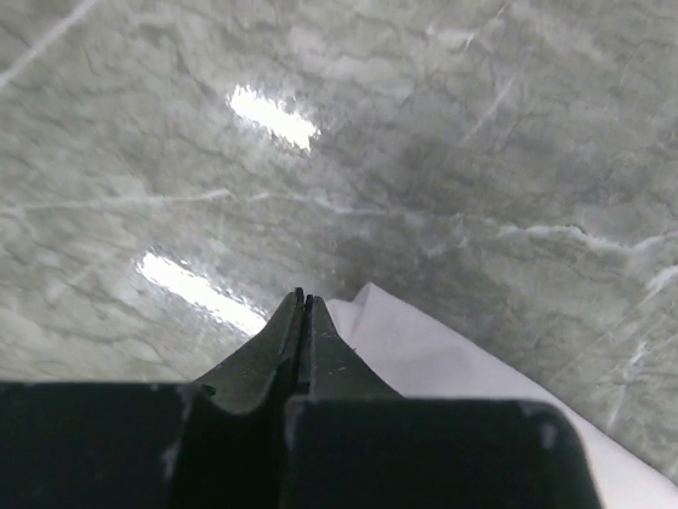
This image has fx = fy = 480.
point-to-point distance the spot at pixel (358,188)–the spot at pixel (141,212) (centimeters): 8.5
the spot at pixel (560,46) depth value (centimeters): 16.9
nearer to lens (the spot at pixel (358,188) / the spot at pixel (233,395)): spot at pixel (233,395)
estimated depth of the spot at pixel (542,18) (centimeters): 16.7
